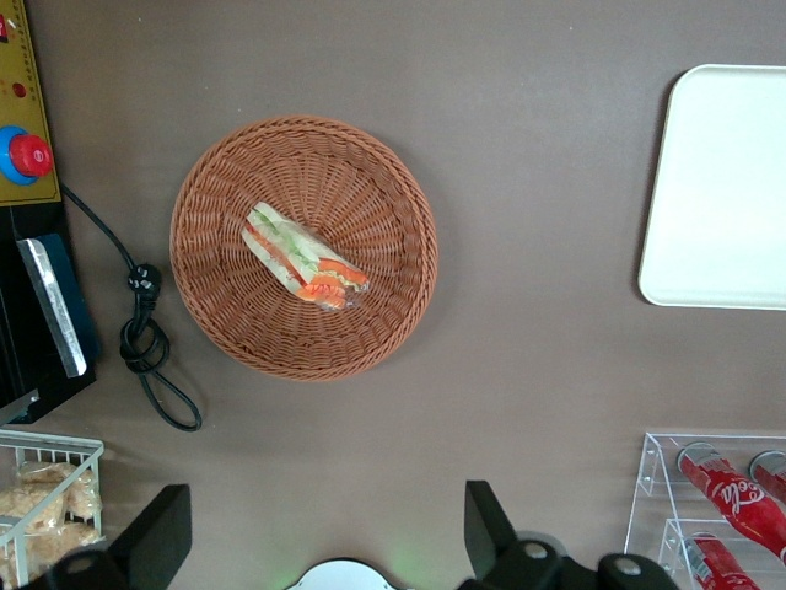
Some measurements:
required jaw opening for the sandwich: 62 millimetres
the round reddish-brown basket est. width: 291 millimetres
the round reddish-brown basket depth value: 535 millimetres
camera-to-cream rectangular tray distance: 539 millimetres
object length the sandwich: 144 millimetres
